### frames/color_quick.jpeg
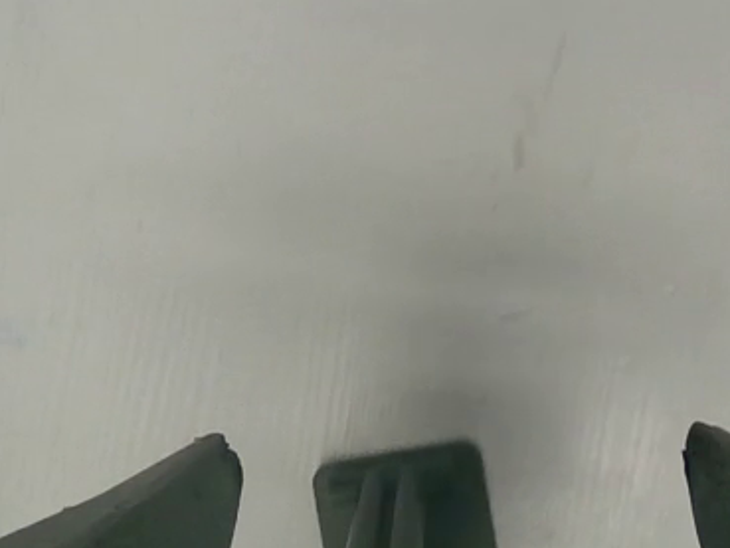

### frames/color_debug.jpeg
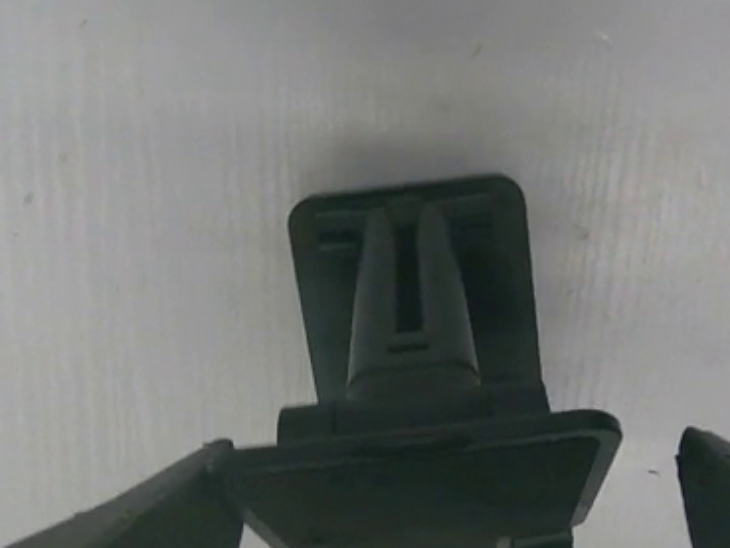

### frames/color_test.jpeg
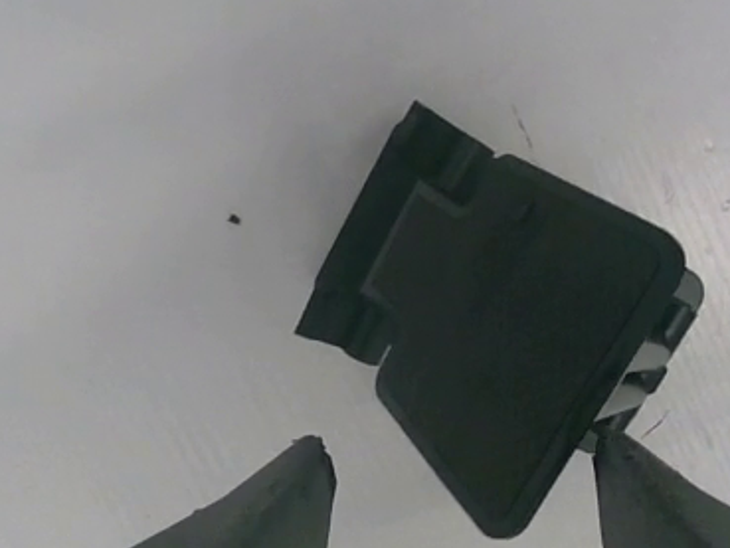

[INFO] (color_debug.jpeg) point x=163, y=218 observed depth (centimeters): 24.3
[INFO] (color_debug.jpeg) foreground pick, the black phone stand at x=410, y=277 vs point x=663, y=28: black phone stand at x=410, y=277
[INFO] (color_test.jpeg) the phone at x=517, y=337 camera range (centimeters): 15.8
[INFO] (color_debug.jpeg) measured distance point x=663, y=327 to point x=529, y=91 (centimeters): 8.2
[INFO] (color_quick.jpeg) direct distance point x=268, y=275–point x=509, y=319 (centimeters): 10.1
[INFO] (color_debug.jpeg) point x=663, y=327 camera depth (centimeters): 23.0
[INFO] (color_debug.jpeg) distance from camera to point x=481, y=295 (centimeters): 22.5
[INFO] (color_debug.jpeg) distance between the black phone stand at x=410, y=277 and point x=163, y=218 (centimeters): 10.1
